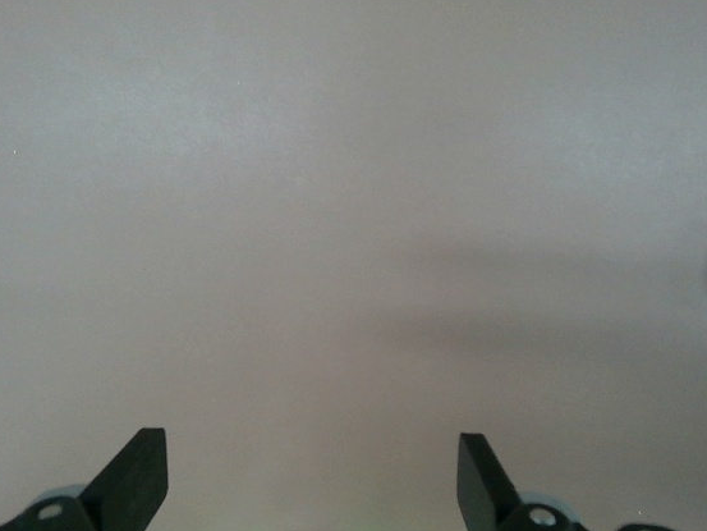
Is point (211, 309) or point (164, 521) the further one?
point (164, 521)

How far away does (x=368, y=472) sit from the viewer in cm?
67.9

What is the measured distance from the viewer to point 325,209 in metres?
0.617

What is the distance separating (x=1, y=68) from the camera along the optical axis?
0.579m

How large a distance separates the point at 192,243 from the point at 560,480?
59.5cm

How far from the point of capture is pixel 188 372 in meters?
0.649

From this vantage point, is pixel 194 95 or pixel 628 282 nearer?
pixel 194 95

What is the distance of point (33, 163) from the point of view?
599 millimetres

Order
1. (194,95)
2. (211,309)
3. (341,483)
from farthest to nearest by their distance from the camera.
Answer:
1. (341,483)
2. (211,309)
3. (194,95)

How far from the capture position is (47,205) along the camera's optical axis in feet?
1.994

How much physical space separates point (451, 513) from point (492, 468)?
64.8cm

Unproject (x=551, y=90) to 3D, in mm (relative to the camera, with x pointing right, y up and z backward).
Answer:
(238, 210, -601)

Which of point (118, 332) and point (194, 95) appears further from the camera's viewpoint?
point (118, 332)

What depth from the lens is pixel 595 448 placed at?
68.0 cm

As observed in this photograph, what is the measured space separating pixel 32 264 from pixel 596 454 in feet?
2.601

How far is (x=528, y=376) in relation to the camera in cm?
66.1

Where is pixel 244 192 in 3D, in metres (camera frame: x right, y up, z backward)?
(-0.135, 0.090, -0.611)

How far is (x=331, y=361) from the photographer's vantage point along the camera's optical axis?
65.0 cm

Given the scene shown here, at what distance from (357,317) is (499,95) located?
1.062 ft

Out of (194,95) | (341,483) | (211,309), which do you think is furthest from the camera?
(341,483)

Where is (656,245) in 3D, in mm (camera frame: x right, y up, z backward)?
(386, 26, -635)

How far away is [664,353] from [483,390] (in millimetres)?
244

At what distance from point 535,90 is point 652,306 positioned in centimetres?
31.9
